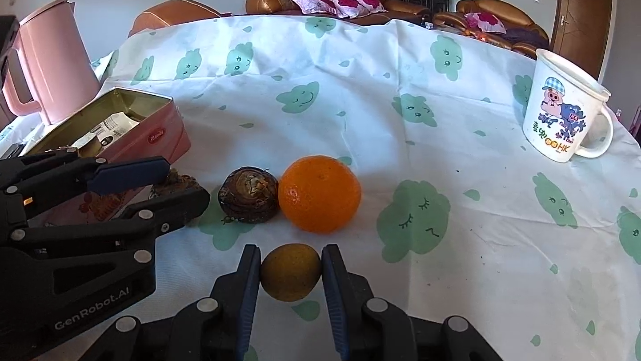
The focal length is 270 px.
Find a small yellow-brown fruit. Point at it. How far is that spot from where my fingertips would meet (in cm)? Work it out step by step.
Where the fingertips would meet: at (291, 257), depth ≈ 12.9 cm
Small yellow-brown fruit: at (291, 272), depth ≈ 10.7 cm
Forward = object depth - fingertip depth = 10.7 - 12.9 = -2.2 cm
Right of the fingertips ≈ 0.0 cm
Down from the fingertips ≈ 0.0 cm
Distance = √(forward² + right² + down²) = √((-2.2)² + 0.0² + 0.0²) = 2.2 cm
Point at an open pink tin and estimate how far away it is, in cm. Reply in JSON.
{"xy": [143, 94], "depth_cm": 23.6}
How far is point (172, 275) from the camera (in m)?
0.14
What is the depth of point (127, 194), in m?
0.19
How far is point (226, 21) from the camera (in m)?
0.37
